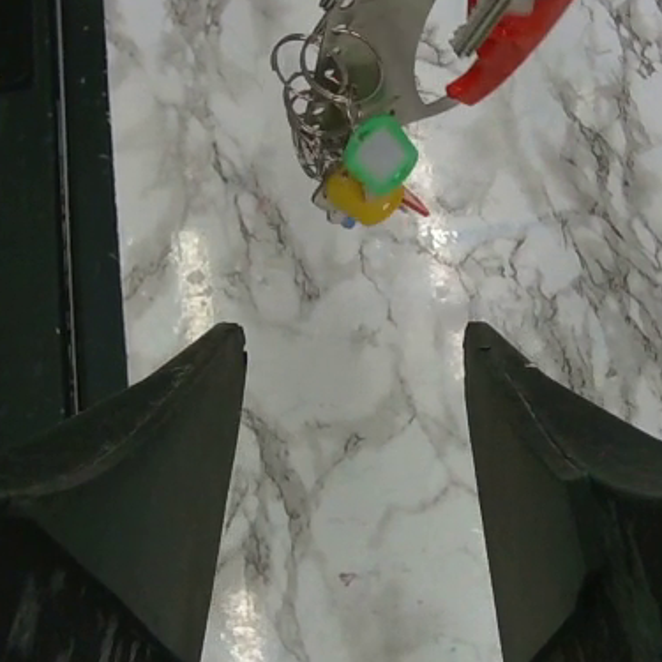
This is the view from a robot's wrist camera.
Please check if the fingers are aligned to the green-tagged key within 3 cm. Reply YES or NO.
YES

What depth would a depth sensor at the camera report for the green-tagged key (cm)? Reply in plain English.
Seen from the camera, the green-tagged key lies at a depth of 20.2 cm.

